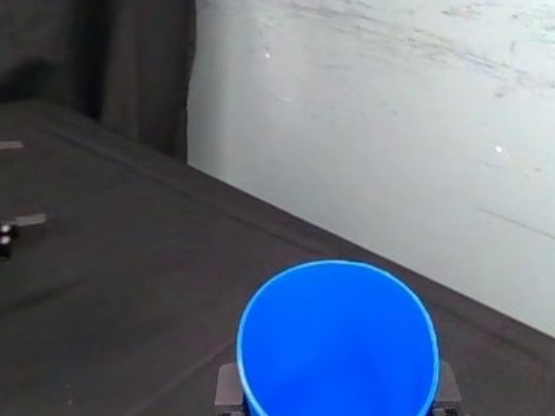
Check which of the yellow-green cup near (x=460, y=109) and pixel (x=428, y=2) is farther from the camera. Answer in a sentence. I can't find the yellow-green cup in this picture.
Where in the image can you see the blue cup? (x=335, y=375)
